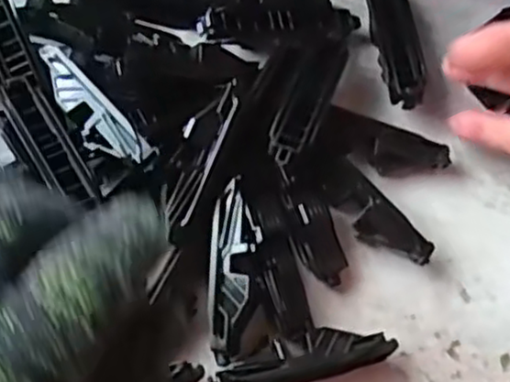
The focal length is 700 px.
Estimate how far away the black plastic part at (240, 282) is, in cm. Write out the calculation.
Endpoints: (232, 178), (239, 358)
True size: about 7.9 cm
Apparent size = sqrt((239 - 232)^2 + (358 - 178)^2) = 180 px
Depth = focal length * true size / apparent size = 700 * 7.9 / 180 = 30.7 cm
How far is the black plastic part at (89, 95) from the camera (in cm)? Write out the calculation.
Endpoints: (38, 49), (140, 164)
True size: about 6.8 cm
Apparent size = sqrt((140 - 38)^2 + (164 - 49)^2) = 154 px
Depth = focal length * true size / apparent size = 700 * 6.8 / 154 = 30.9 cm
